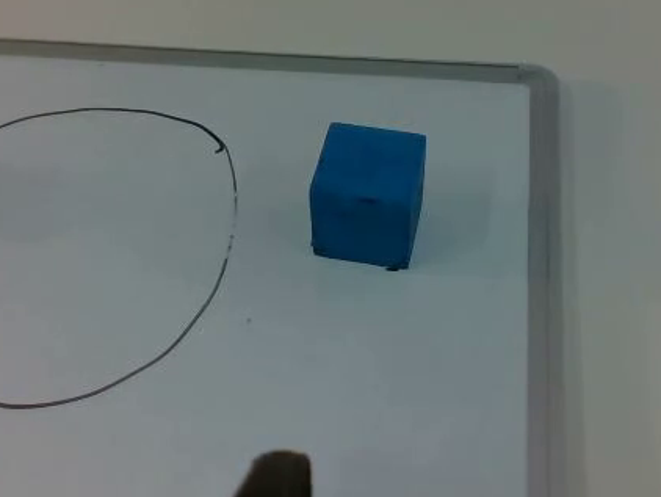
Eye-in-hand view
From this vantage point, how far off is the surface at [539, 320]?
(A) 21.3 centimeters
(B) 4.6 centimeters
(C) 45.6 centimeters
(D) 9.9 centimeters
C
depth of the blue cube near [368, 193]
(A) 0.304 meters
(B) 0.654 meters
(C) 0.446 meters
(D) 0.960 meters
C
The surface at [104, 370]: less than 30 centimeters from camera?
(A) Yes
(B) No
B
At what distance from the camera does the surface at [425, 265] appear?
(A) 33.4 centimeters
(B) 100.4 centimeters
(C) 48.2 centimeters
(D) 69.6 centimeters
C
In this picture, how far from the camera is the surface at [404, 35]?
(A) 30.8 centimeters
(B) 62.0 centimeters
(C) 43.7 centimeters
B
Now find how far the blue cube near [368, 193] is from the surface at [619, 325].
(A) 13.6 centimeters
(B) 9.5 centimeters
A
